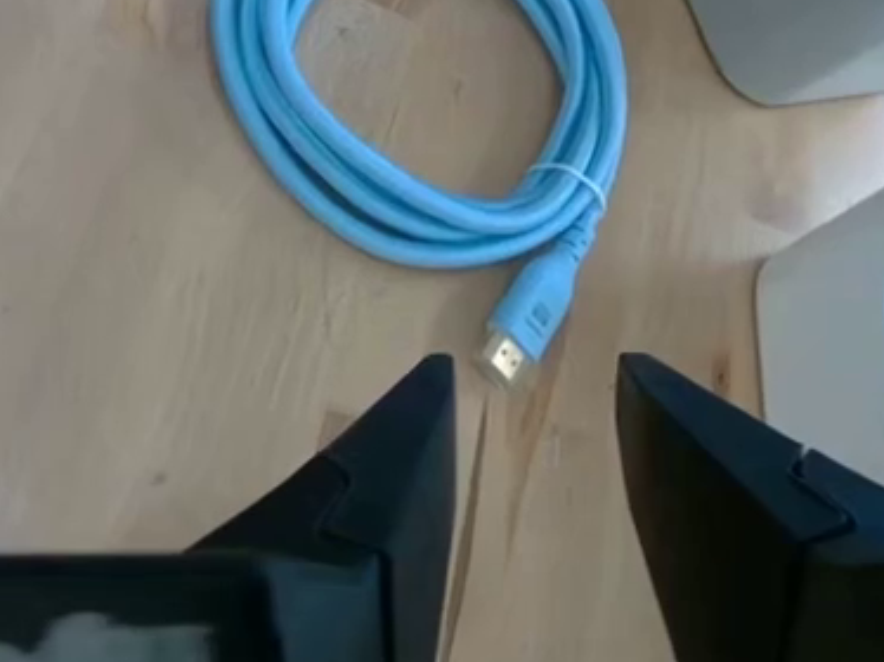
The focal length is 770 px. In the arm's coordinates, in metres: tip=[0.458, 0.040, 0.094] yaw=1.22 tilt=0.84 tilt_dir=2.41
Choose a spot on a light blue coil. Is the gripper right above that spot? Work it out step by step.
Light blue coil: pixel (417, 69)
Where the gripper would land: (363, 483)
Offset right in the image: about 0.007 m
Offset up in the image: about 0.128 m
Image right, in the arm's axes = (cos(yaw), sin(yaw)) = (cos(1.22), sin(1.22)) = (0.344, 0.939)
Image up, in the arm's axes = (-sin(yaw), cos(yaw)) = (-0.939, 0.344)
Move = offset right * image right + offset up * image up = 0.007 * (0.344, 0.939) + 0.128 * (-0.939, 0.344) = (-0.118, 0.051) m
New position = tip + move = (0.458, 0.040) + (-0.118, 0.051) = (0.340, 0.091) m
Distance to move = sqrt((-0.118)^2 + 0.051^2) = 0.129 m
Lined up (within 0.02 m)? 0.129 >= 0.02, so no
